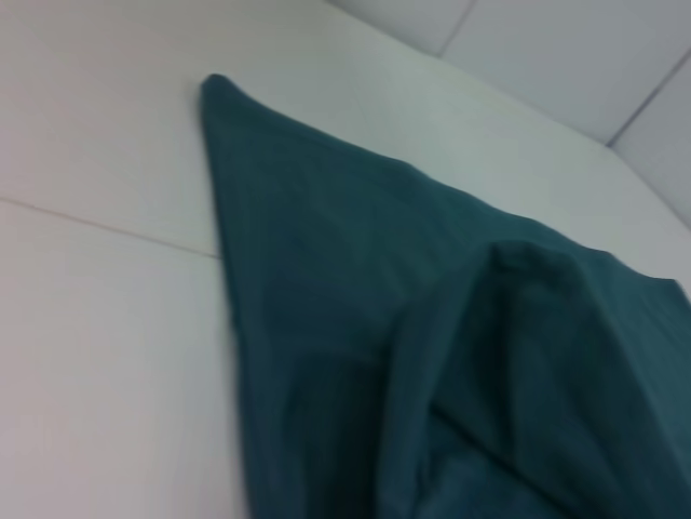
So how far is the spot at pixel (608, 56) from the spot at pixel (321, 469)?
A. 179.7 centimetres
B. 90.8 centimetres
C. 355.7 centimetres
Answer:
B
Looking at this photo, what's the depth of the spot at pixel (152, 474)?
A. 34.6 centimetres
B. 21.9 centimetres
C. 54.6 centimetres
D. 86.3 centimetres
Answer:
B
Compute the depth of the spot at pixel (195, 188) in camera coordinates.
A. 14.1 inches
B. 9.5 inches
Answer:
A
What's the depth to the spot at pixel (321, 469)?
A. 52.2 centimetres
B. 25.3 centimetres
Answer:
B
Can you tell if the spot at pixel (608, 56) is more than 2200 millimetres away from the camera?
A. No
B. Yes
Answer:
A
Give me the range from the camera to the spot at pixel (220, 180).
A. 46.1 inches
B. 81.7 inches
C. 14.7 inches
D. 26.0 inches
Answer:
C
